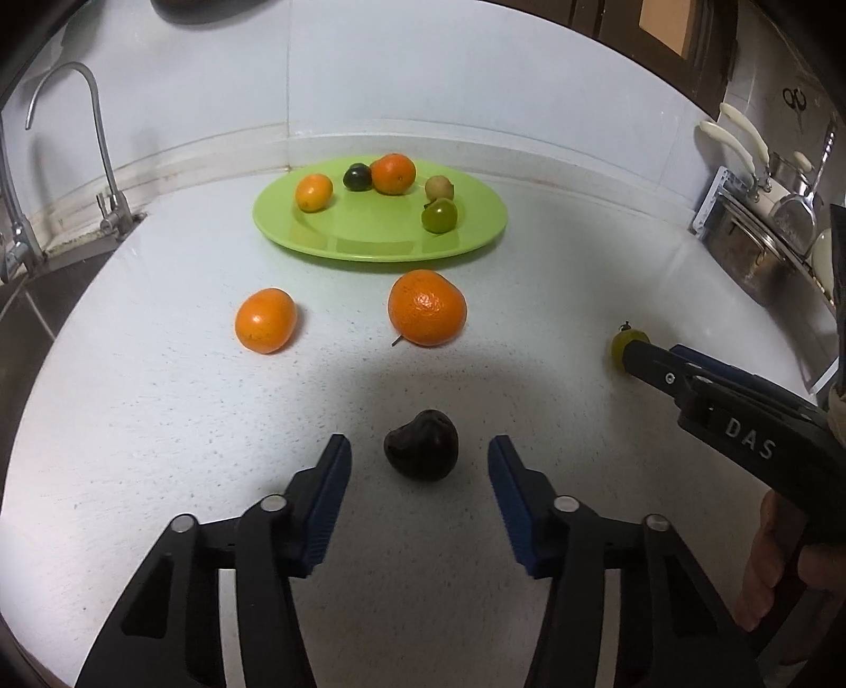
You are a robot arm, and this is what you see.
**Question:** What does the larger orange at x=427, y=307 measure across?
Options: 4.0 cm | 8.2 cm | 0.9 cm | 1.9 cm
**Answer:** 4.0 cm

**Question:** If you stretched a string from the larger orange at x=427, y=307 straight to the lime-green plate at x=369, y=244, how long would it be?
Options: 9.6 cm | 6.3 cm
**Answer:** 9.6 cm

